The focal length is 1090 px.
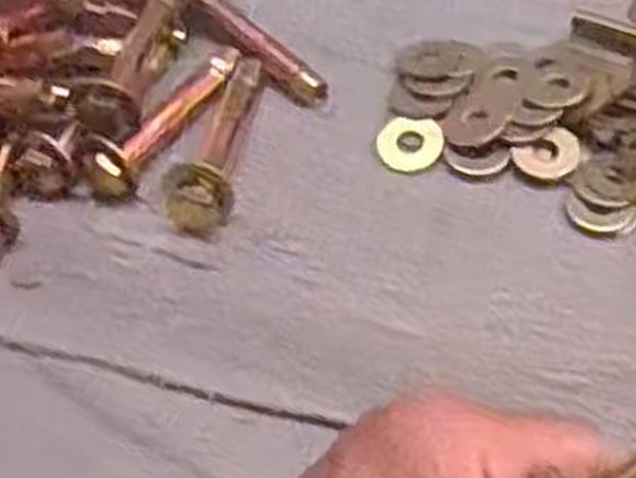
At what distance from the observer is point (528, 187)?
32.5 cm

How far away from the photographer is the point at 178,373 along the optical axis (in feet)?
0.966

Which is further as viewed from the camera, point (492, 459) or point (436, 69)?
point (436, 69)

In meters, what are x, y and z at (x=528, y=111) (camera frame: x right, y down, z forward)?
(0.066, -0.040, 0.335)

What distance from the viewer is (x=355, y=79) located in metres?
0.355

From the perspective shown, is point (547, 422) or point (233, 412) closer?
point (547, 422)

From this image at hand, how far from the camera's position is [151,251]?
31.9cm

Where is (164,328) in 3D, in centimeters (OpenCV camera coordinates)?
(-4.1, 2.4, 30.2)

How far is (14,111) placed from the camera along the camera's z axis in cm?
33.5

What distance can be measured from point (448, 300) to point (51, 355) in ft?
0.353

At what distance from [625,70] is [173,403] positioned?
0.570 feet

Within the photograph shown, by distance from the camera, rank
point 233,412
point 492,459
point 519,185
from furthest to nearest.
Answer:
1. point 519,185
2. point 233,412
3. point 492,459

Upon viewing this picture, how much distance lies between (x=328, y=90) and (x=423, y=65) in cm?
3.4

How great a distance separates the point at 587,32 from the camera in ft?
1.174

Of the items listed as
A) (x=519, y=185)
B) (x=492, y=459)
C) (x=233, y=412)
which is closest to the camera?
(x=492, y=459)

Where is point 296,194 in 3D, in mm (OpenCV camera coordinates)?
(-6, -14, 330)

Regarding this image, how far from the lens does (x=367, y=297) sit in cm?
30.6

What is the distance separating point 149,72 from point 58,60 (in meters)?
0.027

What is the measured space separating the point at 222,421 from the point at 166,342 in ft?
0.094

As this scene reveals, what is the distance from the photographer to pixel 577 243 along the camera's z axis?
313mm

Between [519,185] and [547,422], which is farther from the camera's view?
[519,185]

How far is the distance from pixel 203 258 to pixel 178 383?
0.040 m

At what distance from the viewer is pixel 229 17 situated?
0.365 meters
